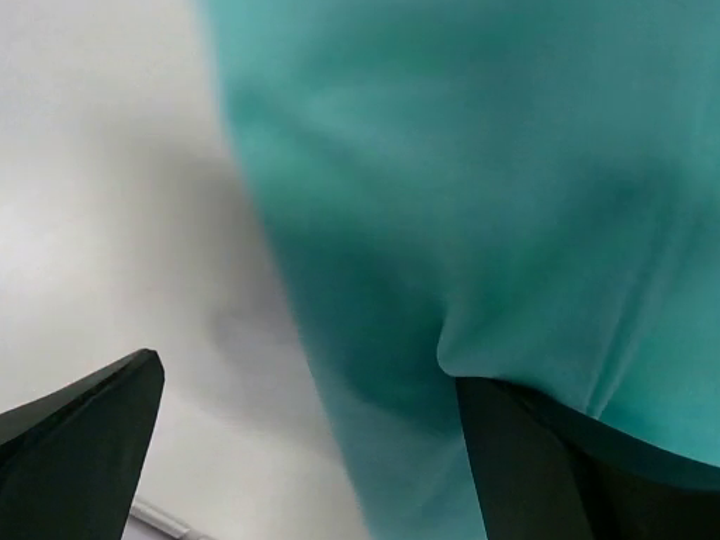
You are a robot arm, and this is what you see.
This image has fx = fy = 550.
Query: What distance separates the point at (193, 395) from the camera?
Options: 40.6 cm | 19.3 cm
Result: 19.3 cm
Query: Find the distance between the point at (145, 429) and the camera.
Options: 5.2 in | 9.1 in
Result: 5.2 in
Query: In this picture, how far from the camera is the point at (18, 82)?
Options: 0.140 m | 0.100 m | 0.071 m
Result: 0.140 m
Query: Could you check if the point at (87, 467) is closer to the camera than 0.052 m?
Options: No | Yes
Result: No
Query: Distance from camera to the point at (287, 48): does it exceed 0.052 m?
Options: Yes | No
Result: Yes
